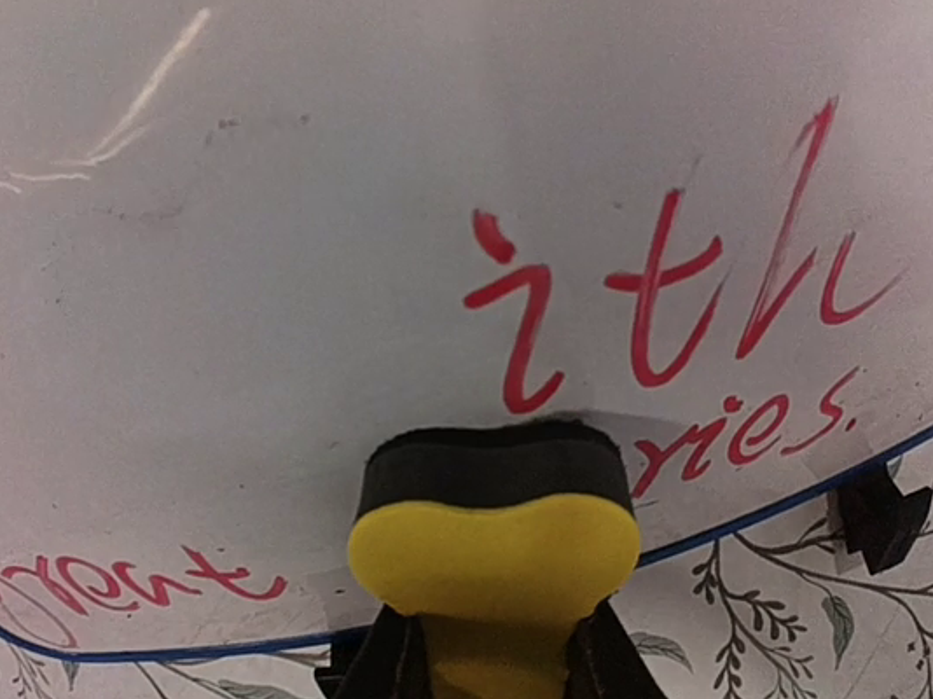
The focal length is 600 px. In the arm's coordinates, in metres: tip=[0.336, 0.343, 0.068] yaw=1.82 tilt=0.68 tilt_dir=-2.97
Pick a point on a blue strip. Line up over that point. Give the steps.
Blue strip: at (193, 654)
Going straight down, the gripper lands at: (496, 599)
Error right in the image ~ -0.078 m
Error up in the image ~ -0.032 m
Image right, in the arm's axes = (cos(yaw), sin(yaw)) = (cos(1.82), sin(1.82)) = (-0.247, 0.969)
Image up, in the arm's axes = (-sin(yaw), cos(yaw)) = (-0.969, -0.247)
Move = error right * image right + error up * image up = -0.078 * (-0.247, 0.969) + (-0.032) * (-0.969, -0.247) = (0.050, -0.068) m
Target = tip + move = (0.336, 0.343) + (0.050, -0.068) = (0.386, 0.275) m
Length of the move = sqrt(0.050**2 + (-0.068)**2) = 0.084 m
Already lined up (within 0.02 m)? 0.084 >= 0.02, so no
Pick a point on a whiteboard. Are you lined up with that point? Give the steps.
Whiteboard: at (320, 166)
Going straight down, the gripper lands at: (496, 599)
Error right in the image ~ -0.020 m
Error up in the image ~ 0.056 m
Image right, in the arm's axes = (cos(yaw), sin(yaw)) = (cos(1.82), sin(1.82)) = (-0.247, 0.969)
Image up, in the arm's axes = (-sin(yaw), cos(yaw)) = (-0.969, -0.247)
Move = error right * image right + error up * image up = -0.020 * (-0.247, 0.969) + 0.056 * (-0.969, -0.247) = (-0.049, -0.033) m
Target = tip + move = (0.336, 0.343) + (-0.049, -0.033) = (0.287, 0.310) m
Length of the move = sqrt((-0.049)**2 + (-0.033)**2) = 0.059 m
Lined up (within 0.02 m)? 0.059 >= 0.02, so no
